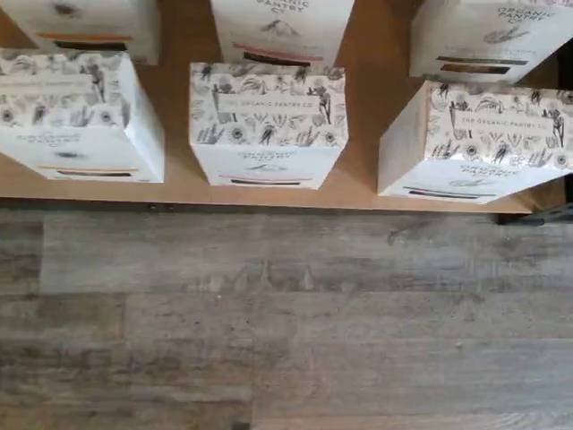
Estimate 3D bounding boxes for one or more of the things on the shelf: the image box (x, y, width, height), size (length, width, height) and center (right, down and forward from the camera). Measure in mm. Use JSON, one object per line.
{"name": "white patterned box", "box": [190, 63, 158, 126], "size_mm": [119, 65, 188], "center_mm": [-17, -68, 503]}

